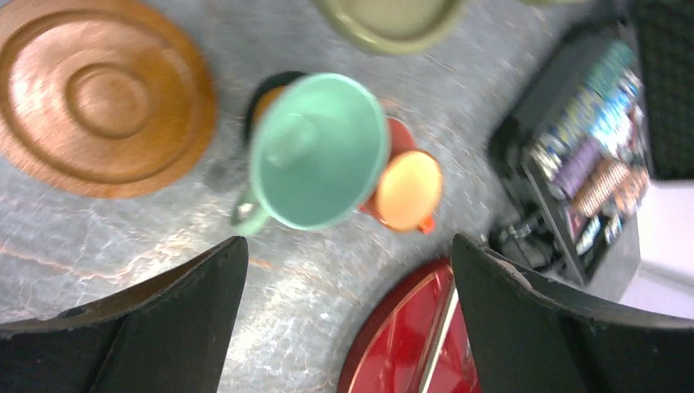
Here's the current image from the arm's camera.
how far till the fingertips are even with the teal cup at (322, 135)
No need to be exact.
Something like 0.12 metres.

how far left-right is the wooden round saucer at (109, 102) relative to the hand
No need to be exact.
Roughly 0.13 metres to the left for the wooden round saucer at (109, 102).

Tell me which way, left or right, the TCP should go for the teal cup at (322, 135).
Left, as far as I can tell.

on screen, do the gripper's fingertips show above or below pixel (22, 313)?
The gripper's fingertips appear above pixel (22, 313) in the camera image.

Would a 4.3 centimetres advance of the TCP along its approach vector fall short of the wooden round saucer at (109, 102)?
yes

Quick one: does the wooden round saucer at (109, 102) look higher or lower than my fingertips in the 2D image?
The wooden round saucer at (109, 102) is higher in the 2D image.

